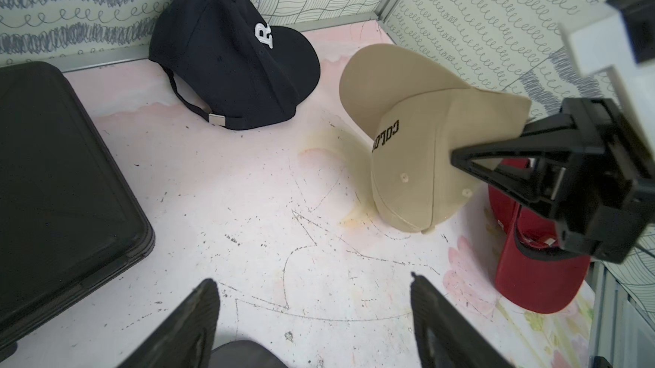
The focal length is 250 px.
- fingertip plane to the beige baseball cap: 16.1 cm
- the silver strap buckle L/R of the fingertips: left
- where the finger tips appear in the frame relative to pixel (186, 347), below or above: above
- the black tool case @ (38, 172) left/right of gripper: left
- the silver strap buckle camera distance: 31.8 cm
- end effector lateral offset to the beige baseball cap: right: 10.4 cm
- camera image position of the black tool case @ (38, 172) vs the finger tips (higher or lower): higher
